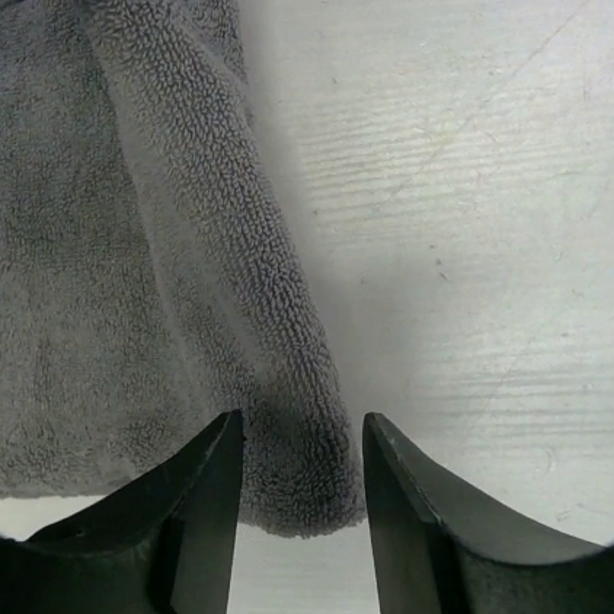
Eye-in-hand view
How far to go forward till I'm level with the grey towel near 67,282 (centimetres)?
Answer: 6.7 centimetres.
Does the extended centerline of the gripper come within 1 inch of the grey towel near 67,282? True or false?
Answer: false
